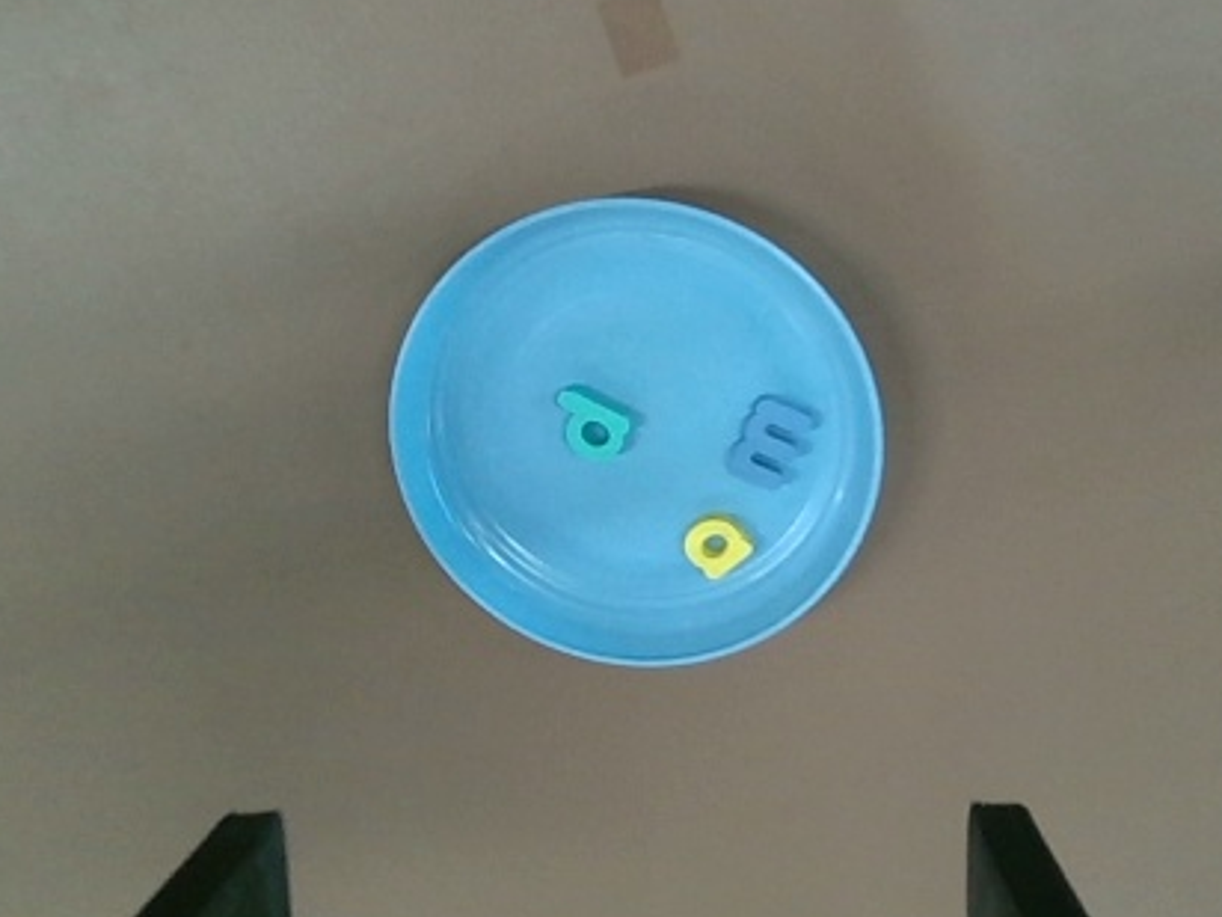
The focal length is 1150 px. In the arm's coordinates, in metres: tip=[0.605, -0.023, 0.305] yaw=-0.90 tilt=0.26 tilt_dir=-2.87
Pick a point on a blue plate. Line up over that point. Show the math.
Blue plate: at (633, 422)
Where the gripper would land: (760, 299)
Offset right in the image ≈ -0.052 m
Offset up in the image ≈ -0.051 m
Image right, in the arm's axes = (cos(yaw), sin(yaw)) = (cos(-0.90), sin(-0.90)) = (0.622, -0.783)
Image up, in the arm's axes = (-sin(yaw), cos(yaw)) = (0.783, 0.622)
Move = offset right · image right + offset up · image up = -0.052 · (0.622, -0.783) + (-0.051) · (0.783, 0.622) = (-0.072, 0.009) m
Target = tip + move = (0.605, -0.023) + (-0.072, 0.009) = (0.533, -0.014) m
Length of the move = √((-0.072)² + 0.009²) = 0.073 m
Lined up before moving (within 0.02 m)? 0.073 ≥ 0.02, so no
